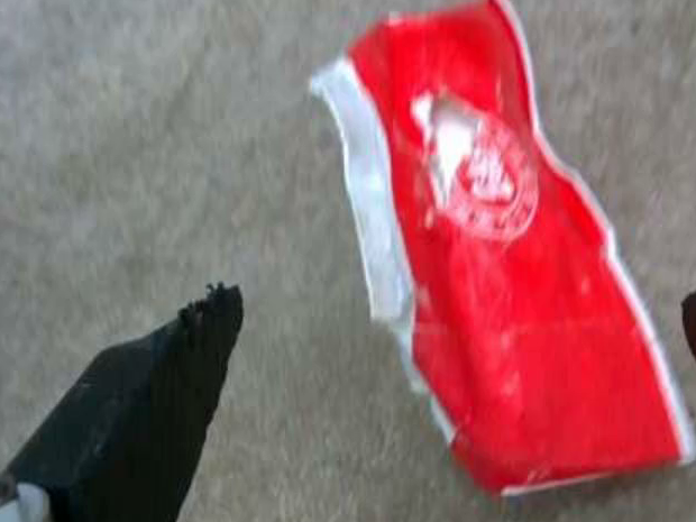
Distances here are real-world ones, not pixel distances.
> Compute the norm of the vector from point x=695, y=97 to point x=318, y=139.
163 mm.
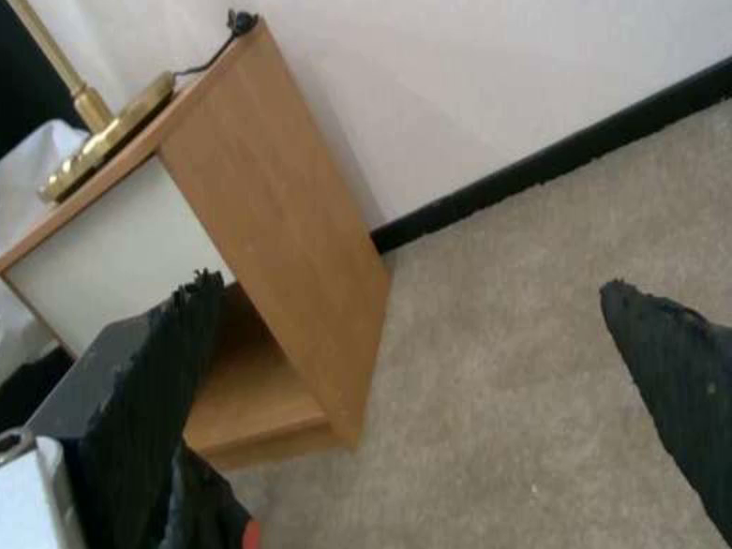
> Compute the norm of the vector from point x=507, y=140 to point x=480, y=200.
103 mm.
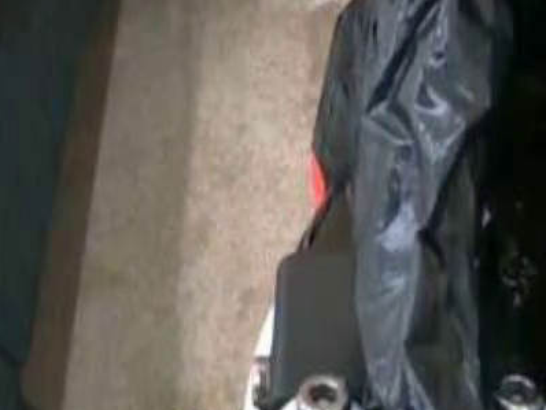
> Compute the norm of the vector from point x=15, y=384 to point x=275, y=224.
328 mm.
